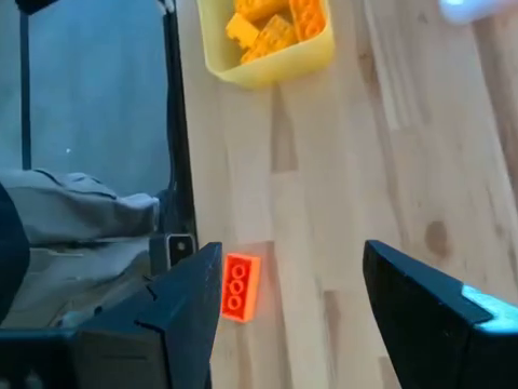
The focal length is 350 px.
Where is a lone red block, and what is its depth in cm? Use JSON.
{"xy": [239, 286], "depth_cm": 36.6}
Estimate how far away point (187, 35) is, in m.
0.441
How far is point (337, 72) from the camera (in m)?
0.362
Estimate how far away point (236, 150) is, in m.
0.397
